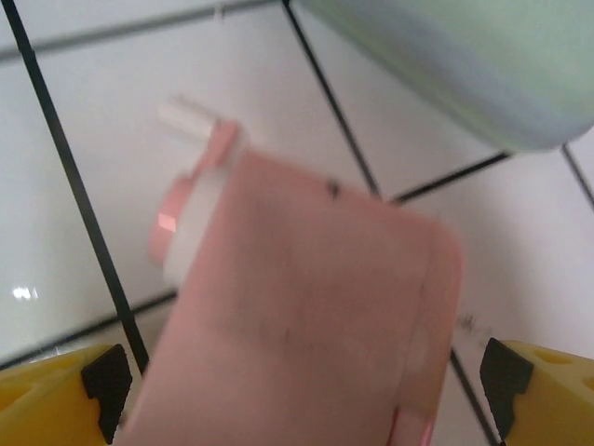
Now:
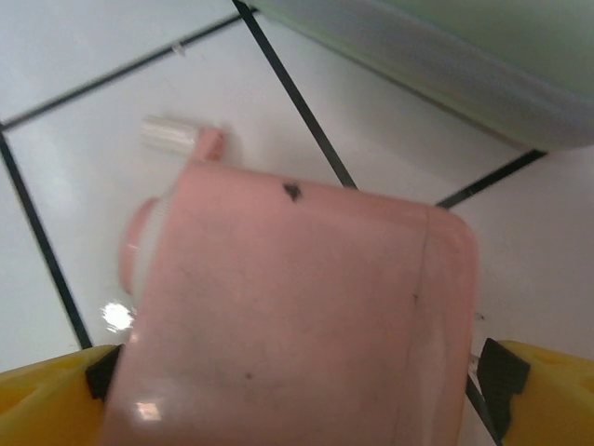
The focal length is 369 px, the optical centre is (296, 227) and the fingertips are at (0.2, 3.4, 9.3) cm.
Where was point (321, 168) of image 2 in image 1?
[344, 157]
